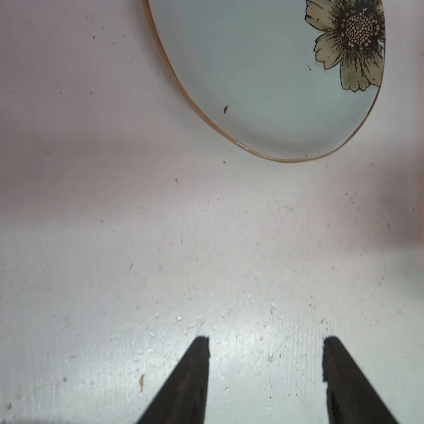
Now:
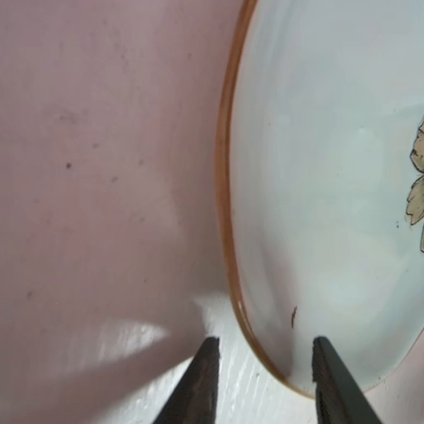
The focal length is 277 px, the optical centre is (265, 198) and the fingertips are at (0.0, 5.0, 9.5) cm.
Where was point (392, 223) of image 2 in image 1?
[304, 67]
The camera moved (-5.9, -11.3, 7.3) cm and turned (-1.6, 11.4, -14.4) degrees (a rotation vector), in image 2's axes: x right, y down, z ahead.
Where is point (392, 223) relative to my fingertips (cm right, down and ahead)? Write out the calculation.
Same point in image 1: (304, 67)
Lens distortion: small, but non-square pixels can throw off triangulation
Estimated depth: about 14.5 cm
Right of the camera = (x - centre x) * depth / focal length = (392 - 265) * 14.5 / 277 = 6.6 cm
Down from the camera = (y - centre y) * depth / focal length = (223 - 198) * 14.5 / 277 = 1.3 cm
Offset = (right, down, depth) - fingertips = (6.6, 1.3, 14.5) - (0.0, 5.0, 9.5) = (6.6, -3.7, 5.0) cm
Is that point where the fingertips would close? no
